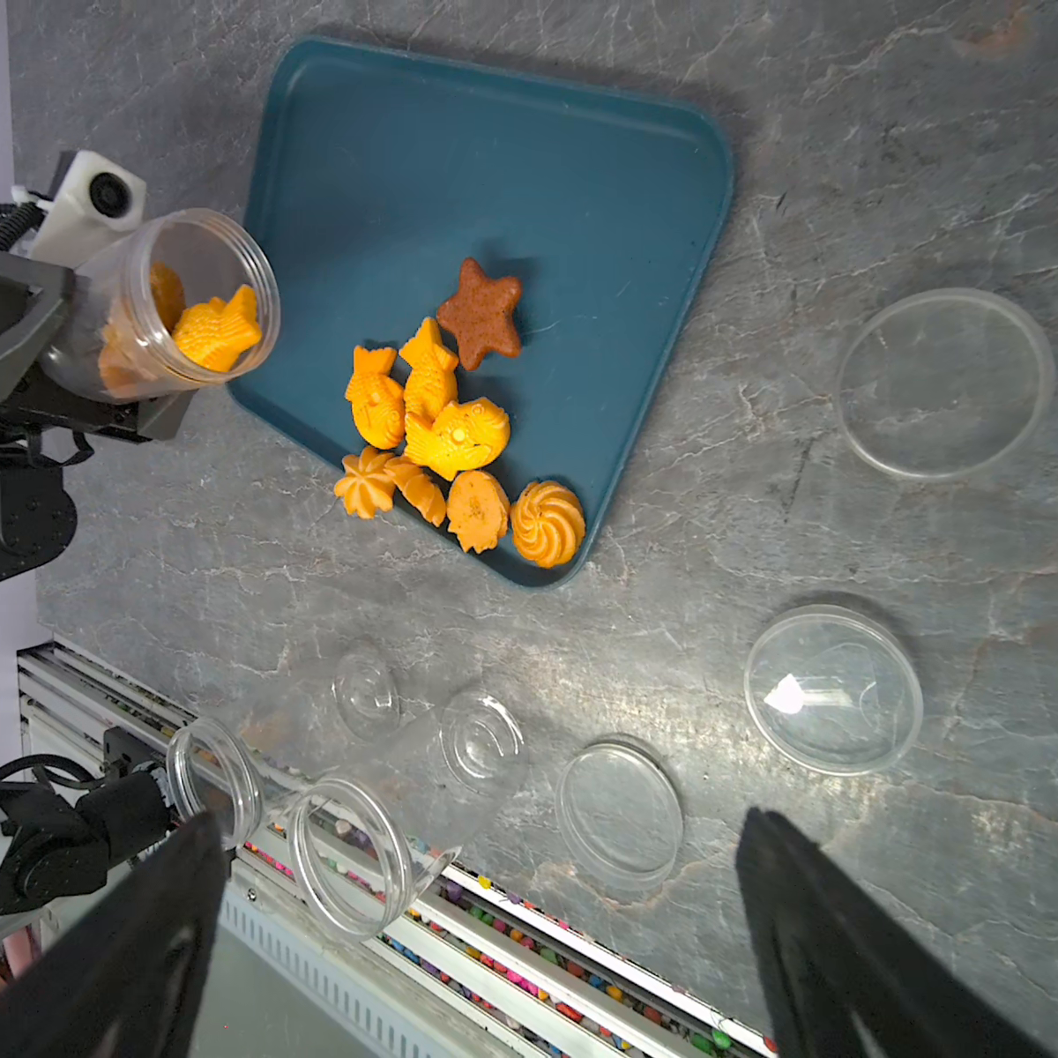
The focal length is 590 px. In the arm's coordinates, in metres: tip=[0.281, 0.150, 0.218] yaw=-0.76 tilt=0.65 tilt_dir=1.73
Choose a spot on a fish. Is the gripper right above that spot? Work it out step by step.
Fish: pixel (372, 391)
Where the gripper would land: (721, 596)
Offset right in the picture ≈ -0.196 m
Offset up in the picture ≈ 0.096 m
Picture right, in the arm's axes = (cos(yaw), sin(yaw)) = (cos(-0.76), sin(-0.76)) = (0.725, -0.689)
Picture up, in the arm's axes = (-sin(yaw), cos(yaw)) = (0.689, 0.725)
Move = offset right × picture right + offset up × picture up = -0.196 × (0.725, -0.689) + 0.096 × (0.689, 0.725) = (-0.076, 0.205) m
Goal = tip + move = (0.281, 0.150) + (-0.076, 0.205) = (0.205, 0.355) m
Distance to move = √((-0.076)² + 0.205²) = 0.219 m
Lined up (within 0.02 m)? 0.219 ≥ 0.02, so no
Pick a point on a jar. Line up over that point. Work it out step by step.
Jar: pixel (114, 358)
Where the gripper would land: (721, 596)
Offset right in the picture ≈ -0.225 m
Offset up in the picture ≈ 0.098 m
Picture right, in the arm's axes = (cos(yaw), sin(yaw)) = (cos(-0.76), sin(-0.76)) = (0.725, -0.689)
Picture up, in the arm's axes = (-sin(yaw), cos(yaw)) = (0.689, 0.725)
Move = offset right × picture right + offset up × picture up = -0.225 × (0.725, -0.689) + 0.098 × (0.689, 0.725) = (-0.096, 0.226) m
Goal = tip + move = (0.281, 0.150) + (-0.096, 0.226) = (0.185, 0.376) m
Distance to move = √((-0.096)² + 0.226²) = 0.246 m
Lined up to begin with (within 0.02 m)? 0.246 ≥ 0.02, so no
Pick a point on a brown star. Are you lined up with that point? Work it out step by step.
Brown star: pixel (478, 310)
Where the gripper would land: (721, 596)
Offset right in the picture ≈ -0.118 m
Offset up in the picture ≈ 0.129 m
Picture right, in the arm's axes = (cos(yaw), sin(yaw)) = (cos(-0.76), sin(-0.76)) = (0.725, -0.689)
Picture up, in the arm's axes = (-sin(yaw), cos(yaw)) = (0.689, 0.725)
Move = offset right × picture right + offset up × picture up = -0.118 × (0.725, -0.689) + 0.129 × (0.689, 0.725) = (0.003, 0.175) m
Goal = tip + move = (0.281, 0.150) + (0.003, 0.175) = (0.284, 0.325) m
Distance to move = √(0.003² + 0.175²) = 0.175 m
Lined up (within 0.02 m)? 0.175 ≥ 0.02, so no
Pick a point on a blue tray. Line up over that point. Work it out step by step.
Blue tray: pixel (425, 163)
Where the gripper would land: (721, 596)
Offset right in the picture ≈ -0.164 m
Offset up in the picture ≈ 0.214 m
Picture right, in the arm's axes = (cos(yaw), sin(yaw)) = (cos(-0.76), sin(-0.76)) = (0.725, -0.689)
Picture up, in the arm's axes = (-sin(yaw), cos(yaw)) = (0.689, 0.725)
Move = offset right × picture right + offset up × picture up = -0.164 × (0.725, -0.689) + 0.214 × (0.689, 0.725) = (0.029, 0.268) m
Goal = tip + move = (0.281, 0.150) + (0.029, 0.268) = (0.310, 0.418) m
Distance to move = √(0.029² + 0.268²) = 0.270 m
Lined up to begin with (within 0.02 m)? 0.270 ≥ 0.02, so no
